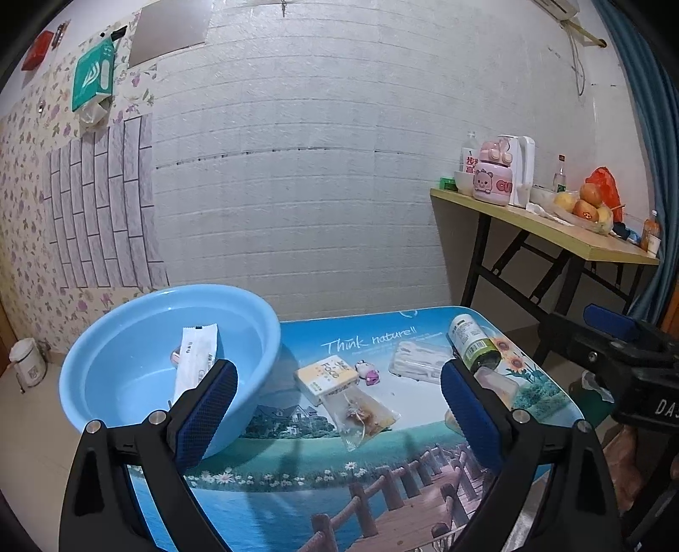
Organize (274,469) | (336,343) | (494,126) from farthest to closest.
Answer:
1. (494,126)
2. (336,343)
3. (274,469)

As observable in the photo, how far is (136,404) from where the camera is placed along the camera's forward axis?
0.738 ft

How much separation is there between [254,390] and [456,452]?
0.205 metres

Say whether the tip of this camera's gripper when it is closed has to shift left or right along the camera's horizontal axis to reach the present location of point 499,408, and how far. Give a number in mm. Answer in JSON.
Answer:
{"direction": "right", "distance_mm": 53}

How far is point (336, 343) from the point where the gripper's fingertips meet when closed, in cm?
25.4

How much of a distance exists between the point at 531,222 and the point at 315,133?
60.3 centimetres

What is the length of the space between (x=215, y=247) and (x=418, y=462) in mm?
783

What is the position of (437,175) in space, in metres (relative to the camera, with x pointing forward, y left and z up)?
(0.768, -0.329, 0.375)

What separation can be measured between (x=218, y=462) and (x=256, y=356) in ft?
0.412

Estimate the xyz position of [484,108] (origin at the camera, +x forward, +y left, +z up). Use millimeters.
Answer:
(665, -524, 648)

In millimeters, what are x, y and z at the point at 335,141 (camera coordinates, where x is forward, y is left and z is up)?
(678, 9, 428)

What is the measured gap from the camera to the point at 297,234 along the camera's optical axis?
787mm

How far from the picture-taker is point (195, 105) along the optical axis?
1.782 ft

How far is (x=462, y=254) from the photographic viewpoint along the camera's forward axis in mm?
921

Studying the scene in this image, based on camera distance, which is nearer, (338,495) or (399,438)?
(338,495)

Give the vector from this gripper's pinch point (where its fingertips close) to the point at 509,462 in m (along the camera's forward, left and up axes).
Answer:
(-0.085, -0.045, -0.011)

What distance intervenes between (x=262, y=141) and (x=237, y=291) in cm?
54.6

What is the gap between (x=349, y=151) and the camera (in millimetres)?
699

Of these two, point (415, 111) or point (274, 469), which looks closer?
point (274, 469)

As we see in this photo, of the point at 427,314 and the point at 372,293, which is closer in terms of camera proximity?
the point at 427,314

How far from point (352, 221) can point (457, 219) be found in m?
0.393

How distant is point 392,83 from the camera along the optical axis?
60.6cm

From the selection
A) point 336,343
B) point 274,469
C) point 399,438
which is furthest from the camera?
point 336,343

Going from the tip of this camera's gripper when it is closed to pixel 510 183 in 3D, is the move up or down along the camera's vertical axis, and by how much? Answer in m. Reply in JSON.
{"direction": "up", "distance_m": 0.295}

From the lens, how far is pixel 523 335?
119.3cm

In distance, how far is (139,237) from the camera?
68.1cm

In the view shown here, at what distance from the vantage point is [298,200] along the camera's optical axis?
29.18 inches
